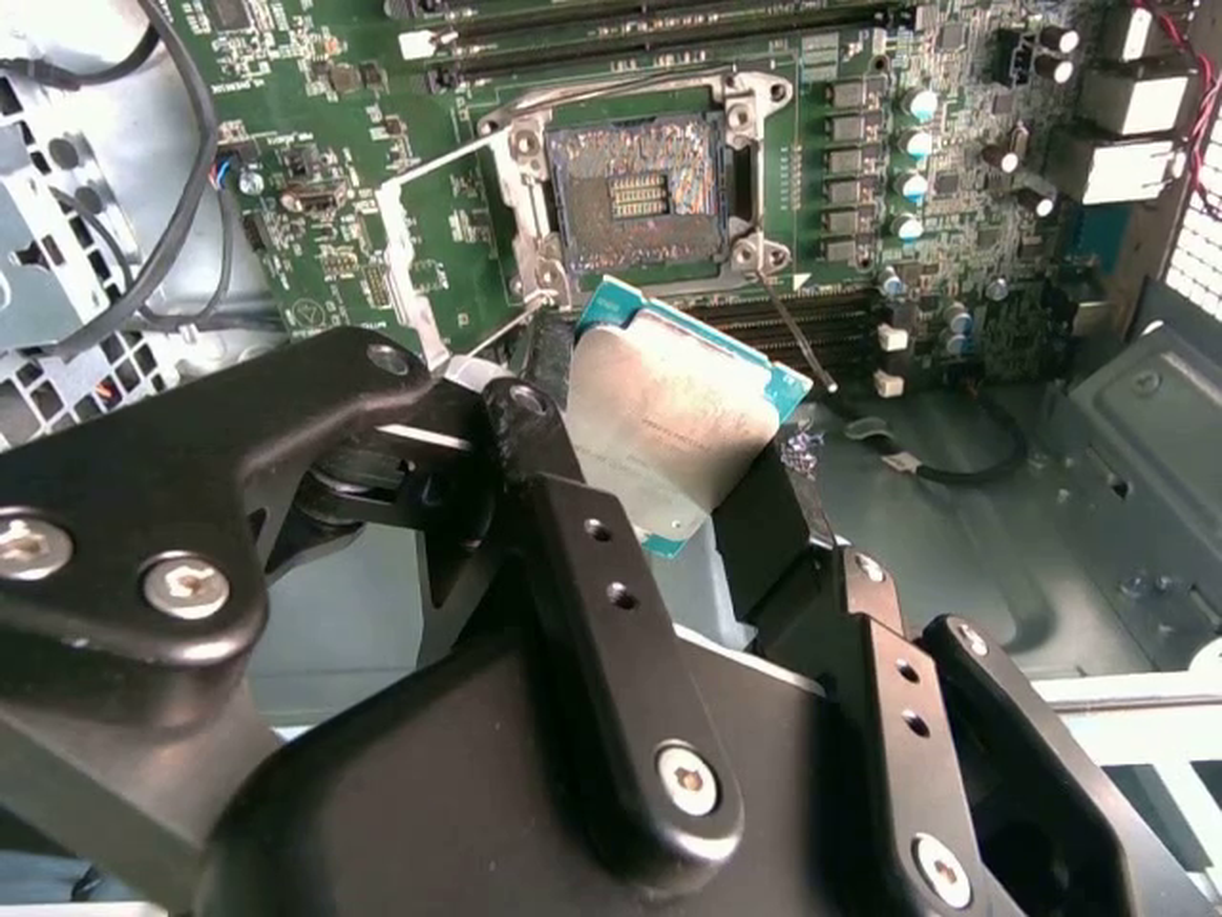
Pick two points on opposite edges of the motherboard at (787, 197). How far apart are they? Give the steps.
Actual span ≈ 28.3 cm
Opposite edges: (241, 197), (1085, 197)
Apparent span = 1085 − 241 = 844 px
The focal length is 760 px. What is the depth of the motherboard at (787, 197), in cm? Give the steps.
Depth = focal length × actual span ÷ apparent span = 760 × 28.3 ÷ 844 = 25.5 cm
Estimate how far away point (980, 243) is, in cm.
26.9
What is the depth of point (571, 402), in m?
0.14
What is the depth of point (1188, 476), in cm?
20.3
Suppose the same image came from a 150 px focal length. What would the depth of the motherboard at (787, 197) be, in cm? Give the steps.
Depth = focal length × actual span ÷ apparent span = 150 × 28.3 ÷ 844 = 5.0 cm
